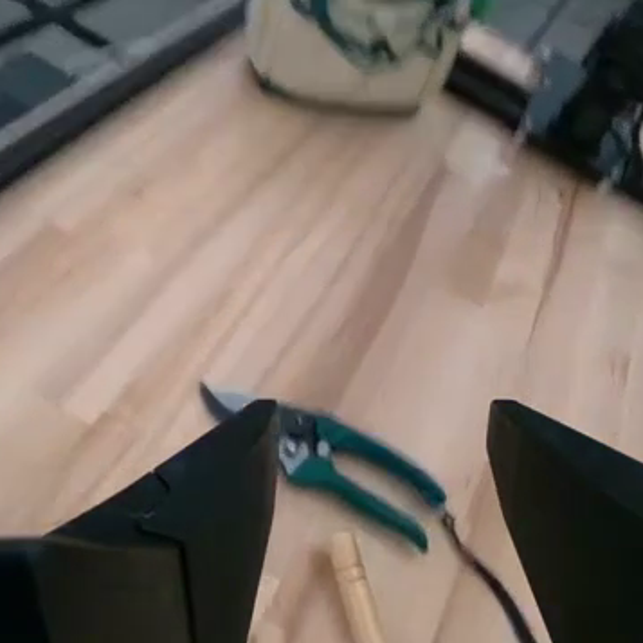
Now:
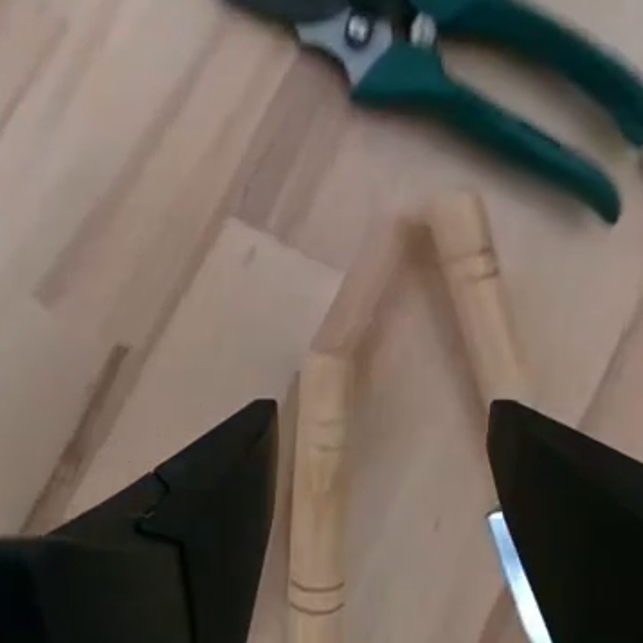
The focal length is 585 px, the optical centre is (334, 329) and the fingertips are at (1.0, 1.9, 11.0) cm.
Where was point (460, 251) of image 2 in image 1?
[344, 564]
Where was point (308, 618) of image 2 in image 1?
out of view
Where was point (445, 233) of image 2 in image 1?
[336, 554]
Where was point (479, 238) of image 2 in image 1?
[354, 557]
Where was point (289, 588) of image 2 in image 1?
out of view
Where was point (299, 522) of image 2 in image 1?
out of view
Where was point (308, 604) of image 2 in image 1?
out of view
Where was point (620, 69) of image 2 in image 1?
[420, 472]
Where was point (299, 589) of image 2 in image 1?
out of view
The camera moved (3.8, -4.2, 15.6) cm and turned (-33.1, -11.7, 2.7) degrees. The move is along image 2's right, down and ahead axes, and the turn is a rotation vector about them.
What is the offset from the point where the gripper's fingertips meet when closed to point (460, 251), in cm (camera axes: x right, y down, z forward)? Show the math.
Same point in image 1: (344, 564)
Lens distortion: too large to triangulate
Depth by eye ≈ 17.0 cm
Right of the camera = (x − centre x) × depth / focal length = (460 − 334) × 17.0 / 585 = 3.7 cm
Down from the camera = (y − centre y) × depth / focal length = (251 − 329) × 17.0 / 585 = -2.3 cm
From the fingertips = (right, down, depth) − fingertips = (3.7, -2.3, 17.0) − (1.0, 1.9, 11.0) = (2.7, -4.2, 6.0) cm
If I closed now, would that point be between the fingertips? no
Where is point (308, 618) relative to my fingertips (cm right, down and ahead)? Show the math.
Same point in image 1: out of view, so can't triangulate
Depth by eye ≈ 17.6 cm
Right of the camera = (x − centre x) × depth / focal length = (308 − 334) × 17.6 / 585 = -0.8 cm
Down from the camera = (y − centre y) × depth / focal length = (618 − 329) × 17.6 / 585 = 8.7 cm
From the fingertips = (right, down, depth) − fingertips = (-0.8, 8.7, 17.6) − (1.0, 1.9, 11.0) = (-1.8, 6.8, 6.6) cm
If I closed now, would that point be between the fingertips? no
